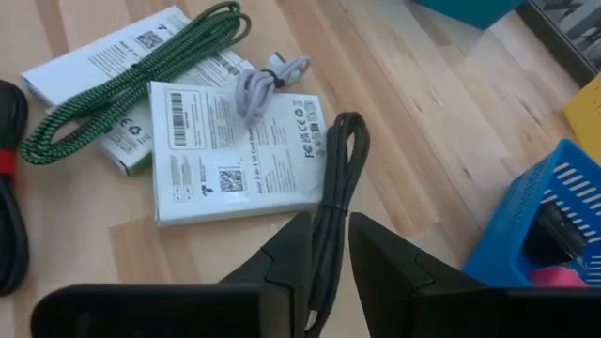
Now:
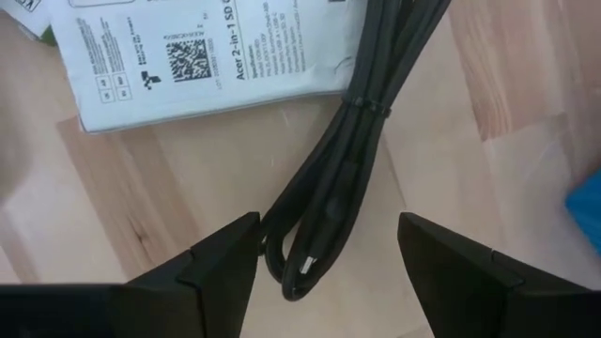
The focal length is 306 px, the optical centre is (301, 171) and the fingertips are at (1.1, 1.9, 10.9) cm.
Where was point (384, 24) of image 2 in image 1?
[338, 166]
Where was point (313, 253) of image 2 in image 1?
[314, 307]
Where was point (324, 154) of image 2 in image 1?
[315, 234]
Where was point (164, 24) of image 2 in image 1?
[219, 161]
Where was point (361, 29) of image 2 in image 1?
[324, 171]
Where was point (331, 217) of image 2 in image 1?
[324, 279]
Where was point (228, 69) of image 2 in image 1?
[253, 187]
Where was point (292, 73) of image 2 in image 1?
[289, 192]
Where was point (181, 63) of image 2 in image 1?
[226, 182]
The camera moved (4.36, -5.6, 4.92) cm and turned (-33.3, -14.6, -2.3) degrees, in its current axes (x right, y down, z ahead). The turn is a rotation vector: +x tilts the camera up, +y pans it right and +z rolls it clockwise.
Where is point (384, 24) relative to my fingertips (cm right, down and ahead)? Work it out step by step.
Match in image 1: (338, 166)
Lens distortion: small
With the camera's turn undone = (338, 166) rotated by (33.3, 14.6, 2.3) degrees = (447, -43)
Shift in y = -43 − 24 = -67 px
Pixels from centre = -43 − 171 = -214 px
Depth = (focal length × move down − pixels from centre × move ahead) / shift = (306 × (-5.6) − (-214) × 4.92) / (-67) = (-1713.6 − (-1052.88)) / (-67) = -660.72 / (-67) = 9.9 cm
Right of the camera = (x − centre x) × depth / focal length = (384 − 301) × 9.9 / 306 = 2.7 cm
Down from the camera = (y − centre y) × depth / focal length = (24 − 171) × 9.9 / 306 = -4.8 cm
From the fingertips = (right, down, depth) − fingertips = (2.7, -4.8, 9.9) − (1.1, 1.9, 10.9) = (1.6, -6.7, -1.0) cm
Between the fingers? no
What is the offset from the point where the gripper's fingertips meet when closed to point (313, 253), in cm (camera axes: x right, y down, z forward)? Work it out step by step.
Match in image 1: (314, 307)
Lens distortion: small
With the camera's turn undone = (314, 307) rotated by (33.3, 14.6, 2.3) degrees = (391, 123)
Shift in y = 123 − 253 = -130 px
Pixels from centre = 123 − 171 = -48 px
Depth = (focal length × move down − pixels from centre × move ahead) / shift = (306 × (-5.6) − (-48) × 4.92) / (-130) = (-1713.6 − (-236.16)) / (-130) = -1477.44 / (-130) = 11.4 cm
Right of the camera = (x − centre x) × depth / focal length = (313 − 301) × 11.4 / 306 = 0.4 cm
Down from the camera = (y − centre y) × depth / focal length = (253 − 171) × 11.4 / 306 = 3.1 cm
From the fingertips = (right, down, depth) − fingertips = (0.4, 3.1, 11.4) − (1.1, 1.9, 10.9) = (-0.7, 1.2, 0.5) cm
Between the fingers? maybe
